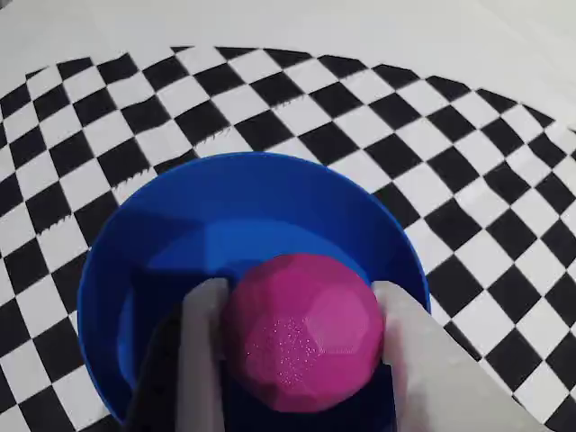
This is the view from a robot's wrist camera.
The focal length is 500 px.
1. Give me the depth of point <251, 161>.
~156 mm
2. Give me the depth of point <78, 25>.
~242 mm
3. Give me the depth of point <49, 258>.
~167 mm
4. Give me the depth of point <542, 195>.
~214 mm
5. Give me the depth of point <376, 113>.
~226 mm
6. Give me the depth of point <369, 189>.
~202 mm
